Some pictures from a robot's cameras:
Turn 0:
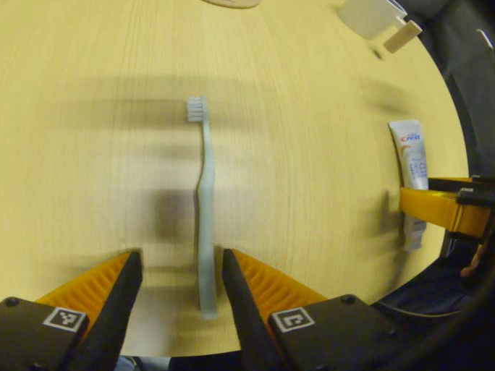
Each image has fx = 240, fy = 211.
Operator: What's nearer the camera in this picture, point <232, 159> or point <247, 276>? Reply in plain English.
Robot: That's point <247, 276>.
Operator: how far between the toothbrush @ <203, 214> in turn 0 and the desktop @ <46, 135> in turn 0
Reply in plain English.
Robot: Around 14.1 cm.
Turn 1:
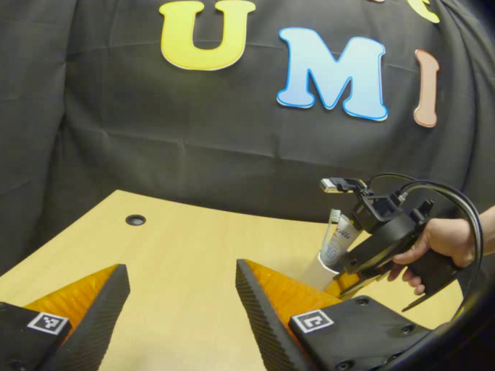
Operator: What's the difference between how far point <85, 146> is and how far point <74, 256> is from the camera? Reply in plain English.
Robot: 40.7 cm farther.
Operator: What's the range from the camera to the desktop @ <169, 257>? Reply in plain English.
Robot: Roughly 51.0 cm from the viewpoint.
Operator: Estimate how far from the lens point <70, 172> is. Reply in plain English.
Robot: Depth: 85.5 cm.
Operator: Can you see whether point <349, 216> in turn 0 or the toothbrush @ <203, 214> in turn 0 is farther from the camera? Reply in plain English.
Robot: Point <349, 216> in turn 0, I'd say.
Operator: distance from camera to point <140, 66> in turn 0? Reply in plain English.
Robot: Somewhere near 15.2 cm.
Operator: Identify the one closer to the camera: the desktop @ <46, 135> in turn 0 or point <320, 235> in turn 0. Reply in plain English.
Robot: The desktop @ <46, 135> in turn 0, I think.
